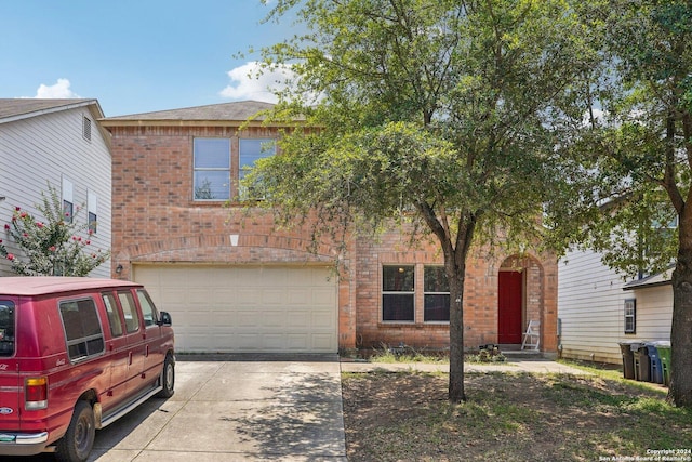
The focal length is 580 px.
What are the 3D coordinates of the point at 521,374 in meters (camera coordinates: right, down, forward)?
(3.47, 2.84, 11.41)

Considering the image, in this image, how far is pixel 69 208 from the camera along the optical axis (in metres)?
16.9

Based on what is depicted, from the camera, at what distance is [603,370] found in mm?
15117

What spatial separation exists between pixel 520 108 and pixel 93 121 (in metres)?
15.5

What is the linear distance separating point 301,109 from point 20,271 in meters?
7.17

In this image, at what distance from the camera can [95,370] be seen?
627 centimetres

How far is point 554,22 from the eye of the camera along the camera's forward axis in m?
7.71

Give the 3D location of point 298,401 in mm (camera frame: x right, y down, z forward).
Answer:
(-733, 2662, 9008)

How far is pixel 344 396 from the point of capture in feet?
30.8

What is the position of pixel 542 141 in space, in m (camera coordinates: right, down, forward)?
(2.62, -1.20, 7.72)

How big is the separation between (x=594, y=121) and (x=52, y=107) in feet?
43.9

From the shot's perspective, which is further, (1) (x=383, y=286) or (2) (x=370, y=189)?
(1) (x=383, y=286)

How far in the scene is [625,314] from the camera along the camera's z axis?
17.2m

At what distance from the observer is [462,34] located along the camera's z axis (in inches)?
330

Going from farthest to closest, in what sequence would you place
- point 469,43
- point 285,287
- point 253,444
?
point 285,287 > point 469,43 > point 253,444

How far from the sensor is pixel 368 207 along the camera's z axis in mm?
7406

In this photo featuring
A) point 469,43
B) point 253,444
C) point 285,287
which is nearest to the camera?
point 253,444

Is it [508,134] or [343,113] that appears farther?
[343,113]

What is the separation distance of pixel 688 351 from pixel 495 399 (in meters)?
3.10

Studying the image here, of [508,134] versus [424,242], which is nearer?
[508,134]

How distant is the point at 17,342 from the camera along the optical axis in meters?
5.36

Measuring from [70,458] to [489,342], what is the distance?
414 inches

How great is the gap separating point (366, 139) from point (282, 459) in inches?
157
